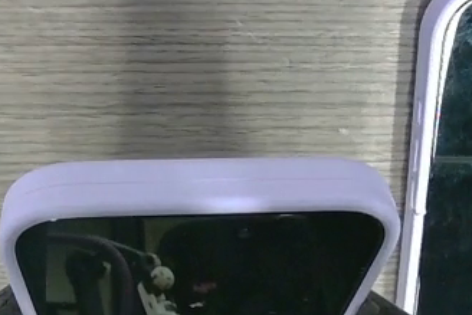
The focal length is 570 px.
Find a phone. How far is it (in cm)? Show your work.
Location: (192, 292)
Edge pixels: (21, 311), (357, 306)
Size in pixels = √((357 - 21)² + (311 - 306)²) = 336 px
Physical size ≈ 7.0 cm
Depth = focal length × physical size / size in pixels = 570 × 7.0 / 336 = 11.9 cm
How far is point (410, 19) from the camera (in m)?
0.156
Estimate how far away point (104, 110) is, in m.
0.168
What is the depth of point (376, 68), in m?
0.164
